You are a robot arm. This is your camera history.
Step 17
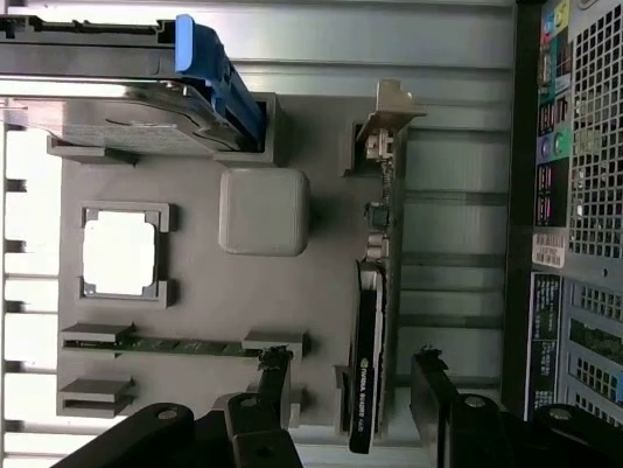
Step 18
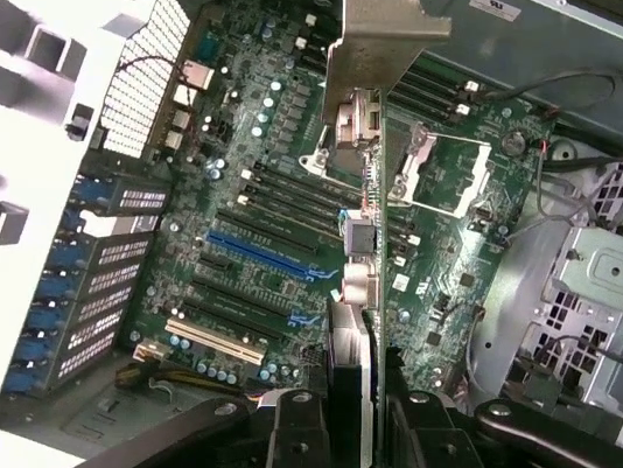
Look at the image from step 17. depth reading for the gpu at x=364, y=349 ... 22 cm
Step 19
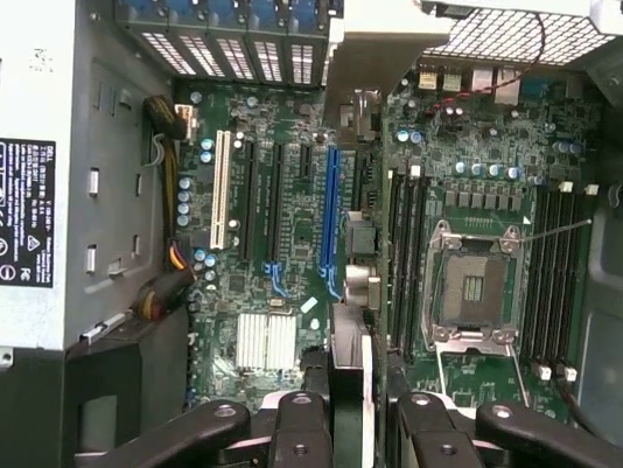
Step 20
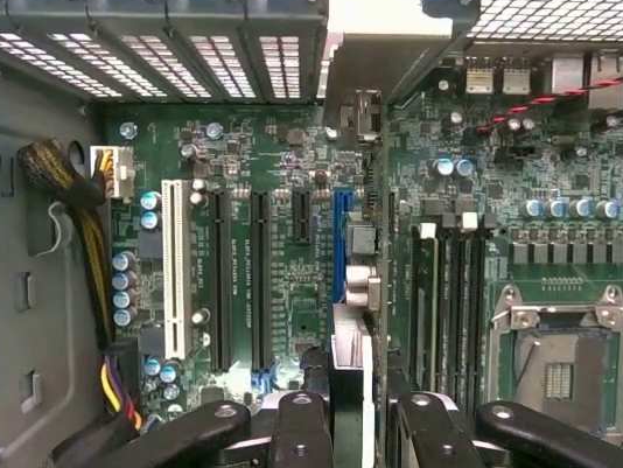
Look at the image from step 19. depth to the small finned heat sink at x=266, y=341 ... 35 cm
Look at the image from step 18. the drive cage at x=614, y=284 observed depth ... 32 cm
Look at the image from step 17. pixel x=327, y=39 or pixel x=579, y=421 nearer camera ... pixel x=579, y=421
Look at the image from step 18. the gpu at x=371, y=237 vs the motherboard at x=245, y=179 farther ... the motherboard
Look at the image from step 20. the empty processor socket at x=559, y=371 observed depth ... 24 cm
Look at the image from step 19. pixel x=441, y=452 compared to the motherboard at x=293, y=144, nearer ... pixel x=441, y=452
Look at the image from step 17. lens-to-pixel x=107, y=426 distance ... 31 cm
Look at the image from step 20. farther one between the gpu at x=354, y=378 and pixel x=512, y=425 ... the gpu at x=354, y=378
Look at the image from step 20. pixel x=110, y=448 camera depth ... 18 cm
